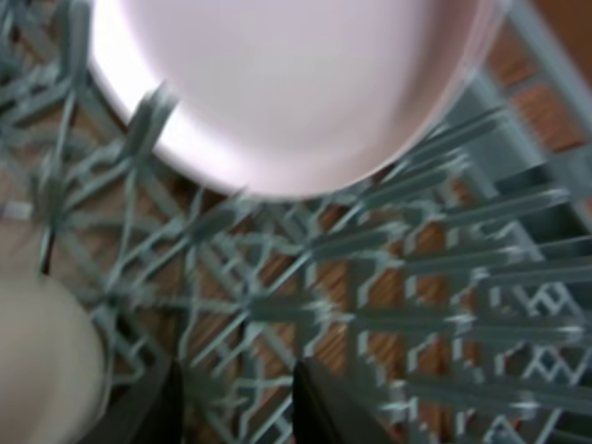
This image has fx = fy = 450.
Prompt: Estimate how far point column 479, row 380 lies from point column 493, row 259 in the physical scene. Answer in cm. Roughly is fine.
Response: ~8 cm

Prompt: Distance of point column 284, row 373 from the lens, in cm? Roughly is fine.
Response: ~26 cm

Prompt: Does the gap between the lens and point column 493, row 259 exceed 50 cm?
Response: no

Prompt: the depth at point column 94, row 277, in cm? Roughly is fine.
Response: ~22 cm

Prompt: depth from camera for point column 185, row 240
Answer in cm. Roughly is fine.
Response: ~24 cm

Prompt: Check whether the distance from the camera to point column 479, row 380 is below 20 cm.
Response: no

